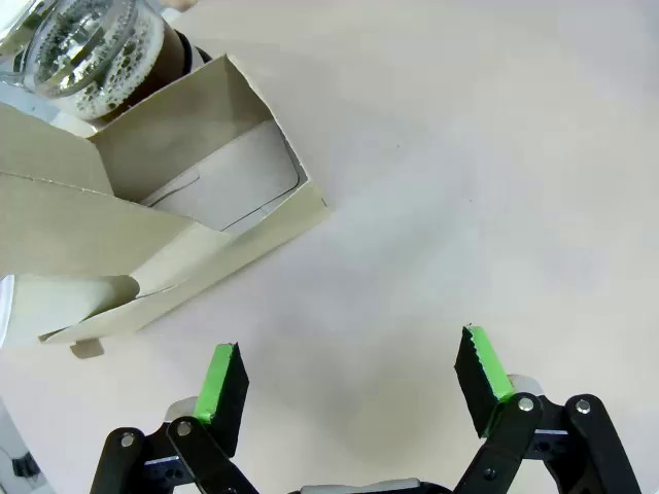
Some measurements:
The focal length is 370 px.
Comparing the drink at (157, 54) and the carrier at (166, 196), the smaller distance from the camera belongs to the drink.
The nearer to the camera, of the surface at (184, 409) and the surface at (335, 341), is the surface at (184, 409).
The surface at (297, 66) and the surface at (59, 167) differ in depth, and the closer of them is the surface at (59, 167).
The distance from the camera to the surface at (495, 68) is 23 centimeters.
